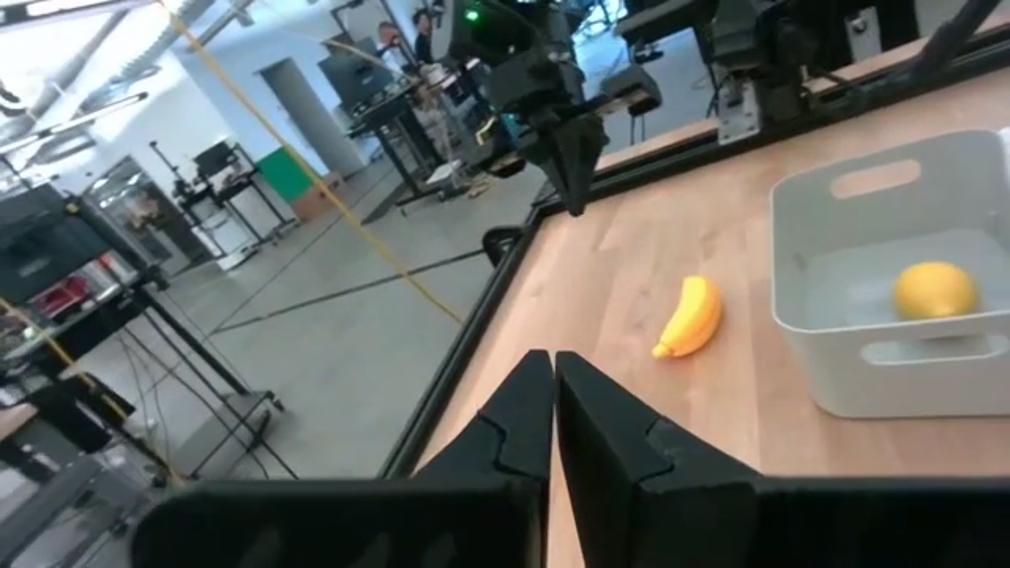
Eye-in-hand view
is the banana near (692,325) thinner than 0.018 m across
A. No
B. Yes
A. No
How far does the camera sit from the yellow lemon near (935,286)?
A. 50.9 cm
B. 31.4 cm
B. 31.4 cm
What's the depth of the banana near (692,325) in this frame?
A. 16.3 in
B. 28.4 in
A. 16.3 in
